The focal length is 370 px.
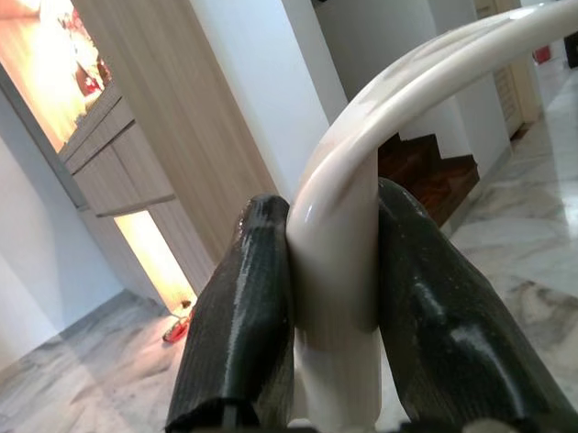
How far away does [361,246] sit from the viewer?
0.070 meters

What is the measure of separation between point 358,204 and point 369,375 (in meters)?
0.046

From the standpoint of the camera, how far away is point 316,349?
0.273 feet

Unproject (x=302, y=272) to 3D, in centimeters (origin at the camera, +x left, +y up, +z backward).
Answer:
(-0.3, -1.1, -7.4)

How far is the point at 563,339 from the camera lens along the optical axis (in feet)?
3.233

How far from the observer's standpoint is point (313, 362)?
8.6cm

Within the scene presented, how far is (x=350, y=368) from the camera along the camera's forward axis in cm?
8.5

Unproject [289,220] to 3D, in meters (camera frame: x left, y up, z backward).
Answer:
(0.000, -0.001, -0.072)

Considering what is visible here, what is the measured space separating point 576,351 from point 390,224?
1180mm

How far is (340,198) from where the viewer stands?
6.5 centimetres

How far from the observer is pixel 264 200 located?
0.270 ft

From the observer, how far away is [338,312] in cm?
7.7

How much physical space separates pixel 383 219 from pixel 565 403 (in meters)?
0.051

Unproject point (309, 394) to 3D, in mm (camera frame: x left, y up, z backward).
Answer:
(-5, -43, -90)

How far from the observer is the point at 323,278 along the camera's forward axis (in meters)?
0.073

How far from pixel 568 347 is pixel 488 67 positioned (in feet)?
3.921
